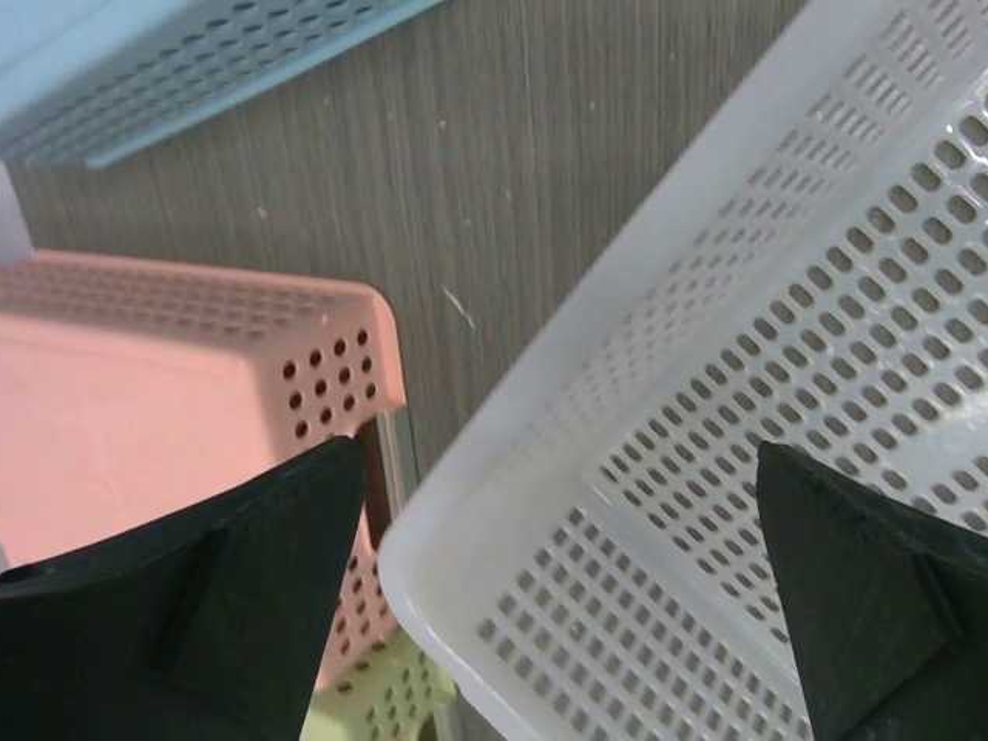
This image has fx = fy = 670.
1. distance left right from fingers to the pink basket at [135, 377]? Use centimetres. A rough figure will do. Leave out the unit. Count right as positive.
-20
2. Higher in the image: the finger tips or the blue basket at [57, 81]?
The blue basket at [57, 81].
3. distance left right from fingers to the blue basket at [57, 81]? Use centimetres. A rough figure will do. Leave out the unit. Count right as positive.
-19
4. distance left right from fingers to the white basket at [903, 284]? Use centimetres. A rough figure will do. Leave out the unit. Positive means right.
12
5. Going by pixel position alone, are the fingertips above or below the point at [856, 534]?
Above.
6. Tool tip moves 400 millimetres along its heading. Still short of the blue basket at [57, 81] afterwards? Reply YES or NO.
NO.
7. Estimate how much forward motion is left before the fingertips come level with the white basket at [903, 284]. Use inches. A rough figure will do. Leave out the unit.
4
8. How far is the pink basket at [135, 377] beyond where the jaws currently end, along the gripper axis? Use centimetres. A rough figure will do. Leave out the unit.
11
